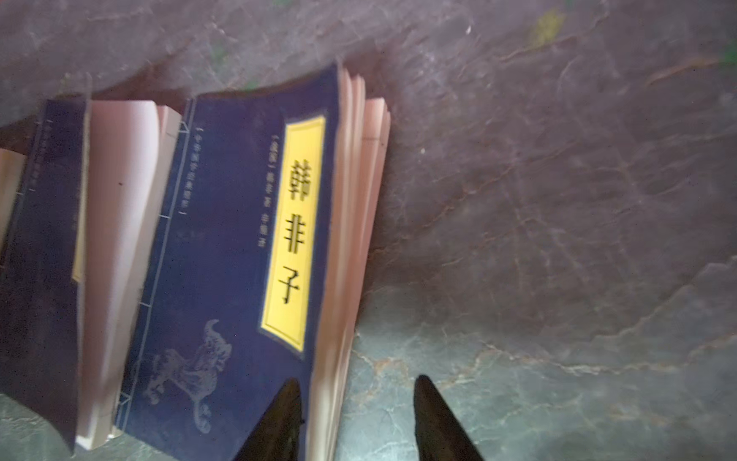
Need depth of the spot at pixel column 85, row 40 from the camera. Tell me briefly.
About 21.5cm.
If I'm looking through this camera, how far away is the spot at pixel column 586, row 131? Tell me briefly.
About 13.8cm.
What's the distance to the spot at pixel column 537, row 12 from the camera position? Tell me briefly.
The depth is 14.8cm.
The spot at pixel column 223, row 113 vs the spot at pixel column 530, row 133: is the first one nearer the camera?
nope
